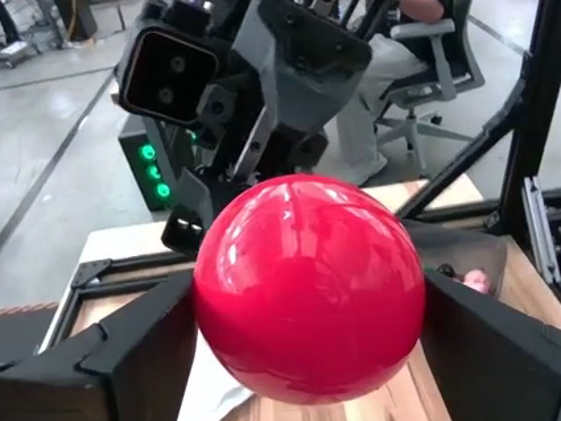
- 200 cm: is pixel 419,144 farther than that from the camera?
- yes
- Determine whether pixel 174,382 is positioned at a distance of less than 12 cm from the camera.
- yes
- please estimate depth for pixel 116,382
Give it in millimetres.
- The camera is 60 mm from pixel 116,382.
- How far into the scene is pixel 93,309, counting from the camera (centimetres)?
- Depth: 71.1 cm.
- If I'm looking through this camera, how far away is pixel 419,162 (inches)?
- I'd say 91.6 in.
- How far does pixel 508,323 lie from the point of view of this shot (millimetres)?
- It's about 76 mm away.
